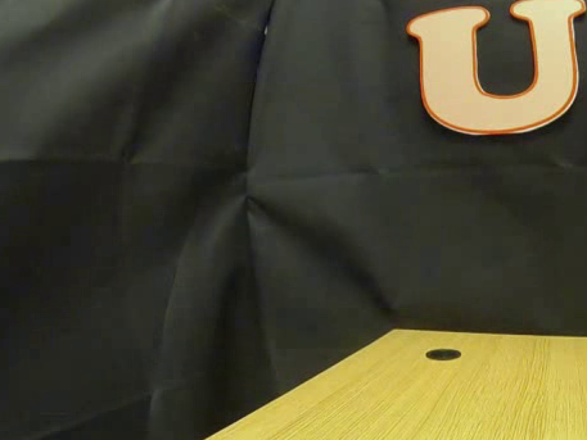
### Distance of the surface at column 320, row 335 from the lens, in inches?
Around 30.6 inches.

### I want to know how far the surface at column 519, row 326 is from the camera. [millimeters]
Around 613 millimeters.

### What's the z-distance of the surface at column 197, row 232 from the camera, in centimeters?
Around 69.6 centimeters.

